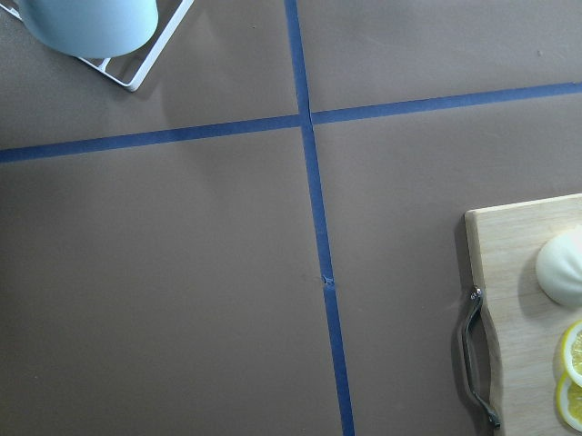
How far into the scene is the spot at pixel column 168, row 368, counting from the camera?
Answer:
About 32.9 cm.
How far would I have to move to get from the spot at pixel column 20, row 244 to the spot at pixel column 168, row 368 in a straight line?
Answer:
Around 14.7 cm.
Is distance camera to the spot at pixel column 20, row 244 smaller than 25 cm? True or false?
Answer:
False.
What's the camera's distance to the spot at pixel column 201, row 203?
Answer:
Approximately 33.1 cm.
